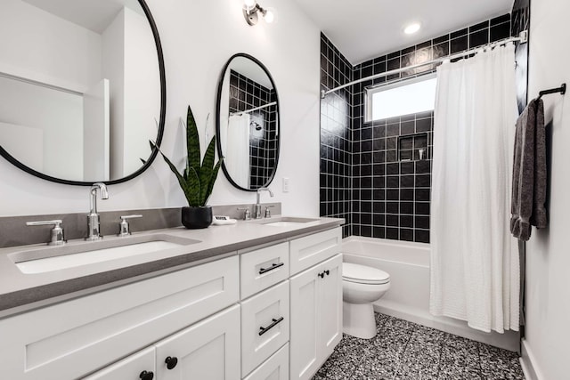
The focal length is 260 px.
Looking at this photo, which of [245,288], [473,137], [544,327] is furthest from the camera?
[473,137]

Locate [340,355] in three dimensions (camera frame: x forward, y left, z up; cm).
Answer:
(167, -36, -106)

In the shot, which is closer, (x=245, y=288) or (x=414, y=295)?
(x=245, y=288)

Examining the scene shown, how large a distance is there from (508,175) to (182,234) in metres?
1.98

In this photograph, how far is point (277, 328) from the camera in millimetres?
1112

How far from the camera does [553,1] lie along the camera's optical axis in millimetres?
1237

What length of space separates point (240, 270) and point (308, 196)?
145 cm

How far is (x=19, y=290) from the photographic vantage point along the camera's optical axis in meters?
0.46

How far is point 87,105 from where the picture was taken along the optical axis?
1.03 metres

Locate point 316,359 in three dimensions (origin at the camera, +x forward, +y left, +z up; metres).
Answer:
(1.40, -0.17, -0.92)

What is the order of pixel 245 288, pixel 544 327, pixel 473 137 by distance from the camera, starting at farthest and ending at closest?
pixel 473 137 > pixel 544 327 > pixel 245 288

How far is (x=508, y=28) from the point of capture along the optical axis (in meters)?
2.28

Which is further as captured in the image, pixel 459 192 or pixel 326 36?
pixel 326 36

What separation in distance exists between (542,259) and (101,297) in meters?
1.86

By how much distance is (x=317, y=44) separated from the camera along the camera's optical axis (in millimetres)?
2463

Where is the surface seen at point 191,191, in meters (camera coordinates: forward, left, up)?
(1.23, 0.44, -0.01)

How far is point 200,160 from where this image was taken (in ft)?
4.49

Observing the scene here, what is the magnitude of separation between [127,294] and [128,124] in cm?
80

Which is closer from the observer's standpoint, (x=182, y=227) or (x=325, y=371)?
(x=182, y=227)

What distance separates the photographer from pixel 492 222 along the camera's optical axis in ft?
5.64

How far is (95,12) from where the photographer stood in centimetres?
105

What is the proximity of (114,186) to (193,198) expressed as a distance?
0.32 meters

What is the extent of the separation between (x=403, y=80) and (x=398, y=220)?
1501 mm
